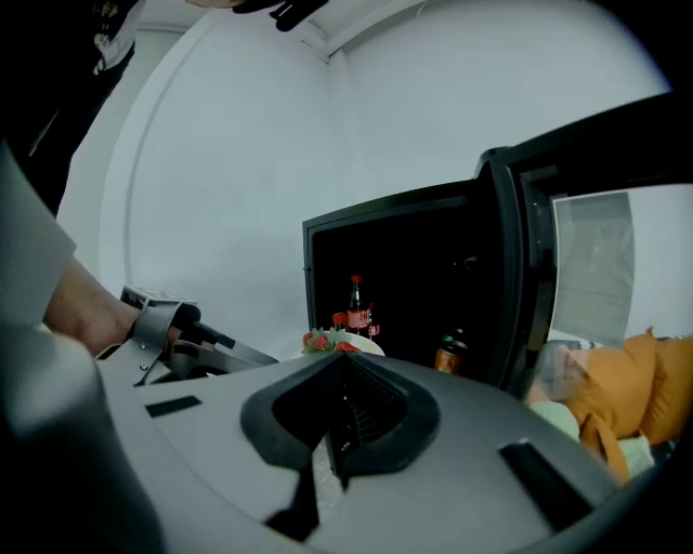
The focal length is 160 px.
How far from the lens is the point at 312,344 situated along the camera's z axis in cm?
17.9

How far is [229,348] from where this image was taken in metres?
0.11

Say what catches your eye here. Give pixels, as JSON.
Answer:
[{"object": "plate", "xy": [356, 344]}]

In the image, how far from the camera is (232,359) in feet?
0.35
